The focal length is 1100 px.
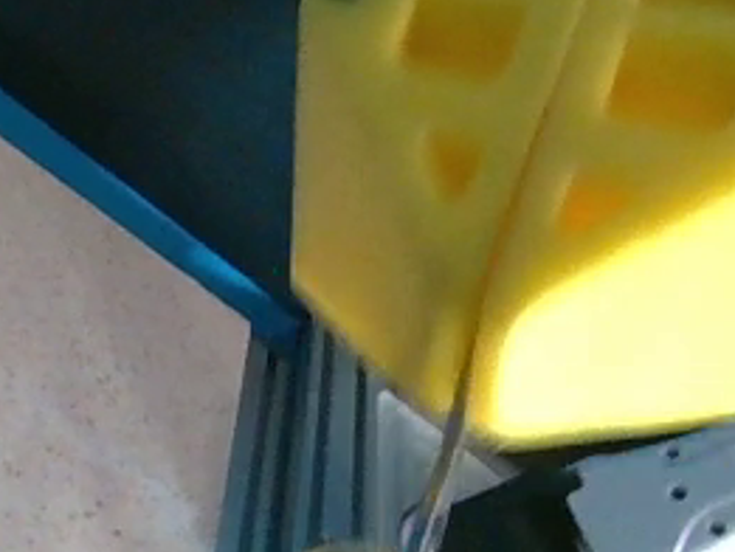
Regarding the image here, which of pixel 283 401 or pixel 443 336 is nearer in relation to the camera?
pixel 443 336

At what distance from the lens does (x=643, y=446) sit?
0.441m

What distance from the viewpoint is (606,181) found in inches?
3.65

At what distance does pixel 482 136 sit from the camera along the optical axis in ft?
0.314

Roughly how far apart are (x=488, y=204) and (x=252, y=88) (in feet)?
1.970

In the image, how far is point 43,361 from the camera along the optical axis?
511 mm

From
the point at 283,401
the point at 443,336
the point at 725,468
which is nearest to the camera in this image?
the point at 443,336

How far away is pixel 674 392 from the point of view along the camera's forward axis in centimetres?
10.4

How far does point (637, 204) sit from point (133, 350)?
0.504 metres

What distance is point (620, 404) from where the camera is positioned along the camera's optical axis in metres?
0.102

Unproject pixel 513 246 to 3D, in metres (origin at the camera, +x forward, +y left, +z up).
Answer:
(0.090, -0.011, 0.002)

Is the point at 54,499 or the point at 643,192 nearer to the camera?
the point at 643,192

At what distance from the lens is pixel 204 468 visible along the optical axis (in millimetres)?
548

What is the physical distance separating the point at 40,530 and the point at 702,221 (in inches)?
15.57

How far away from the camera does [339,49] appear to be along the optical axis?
0.102 metres

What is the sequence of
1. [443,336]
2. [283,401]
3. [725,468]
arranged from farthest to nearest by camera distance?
[283,401] → [725,468] → [443,336]

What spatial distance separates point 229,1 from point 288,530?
1.012ft

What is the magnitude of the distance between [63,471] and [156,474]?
0.057 m

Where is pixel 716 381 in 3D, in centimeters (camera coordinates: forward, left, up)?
(10.6, -3.1, -1.0)

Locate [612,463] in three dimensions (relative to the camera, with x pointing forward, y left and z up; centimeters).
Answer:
(43.8, -9.3, -7.3)

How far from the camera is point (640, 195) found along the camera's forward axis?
9.2 centimetres

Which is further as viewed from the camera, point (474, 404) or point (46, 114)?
point (46, 114)

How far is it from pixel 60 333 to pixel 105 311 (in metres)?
0.046
